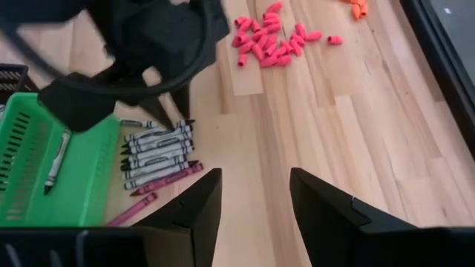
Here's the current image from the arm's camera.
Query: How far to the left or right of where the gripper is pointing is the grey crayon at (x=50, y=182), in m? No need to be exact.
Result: 0.23 m left
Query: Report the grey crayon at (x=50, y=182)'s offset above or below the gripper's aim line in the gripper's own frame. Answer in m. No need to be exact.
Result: 0.09 m down
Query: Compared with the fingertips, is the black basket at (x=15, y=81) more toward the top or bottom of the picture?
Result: top
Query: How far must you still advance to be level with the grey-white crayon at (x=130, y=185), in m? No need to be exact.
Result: about 0.15 m
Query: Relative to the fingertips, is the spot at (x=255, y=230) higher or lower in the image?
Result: lower
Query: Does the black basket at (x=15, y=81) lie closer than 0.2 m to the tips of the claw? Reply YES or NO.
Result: NO
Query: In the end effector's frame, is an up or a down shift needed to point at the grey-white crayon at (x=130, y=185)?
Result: down
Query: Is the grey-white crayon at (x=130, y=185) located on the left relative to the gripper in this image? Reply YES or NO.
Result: YES
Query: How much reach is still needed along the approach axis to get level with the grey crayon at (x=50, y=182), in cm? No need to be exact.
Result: about 15 cm
